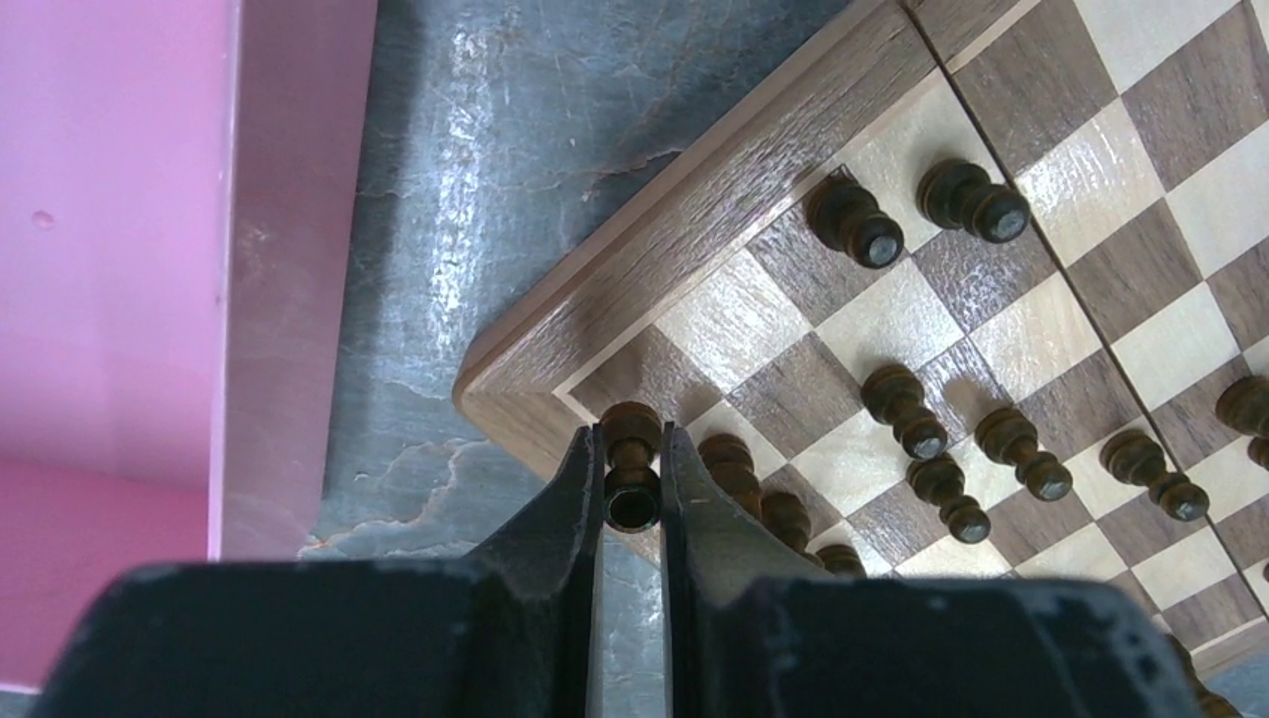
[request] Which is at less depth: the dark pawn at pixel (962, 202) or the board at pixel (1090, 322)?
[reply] The dark pawn
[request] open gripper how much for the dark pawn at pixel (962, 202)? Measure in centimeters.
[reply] ~1.4 centimeters
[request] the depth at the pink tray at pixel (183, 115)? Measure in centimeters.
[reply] ~15.4 centimeters
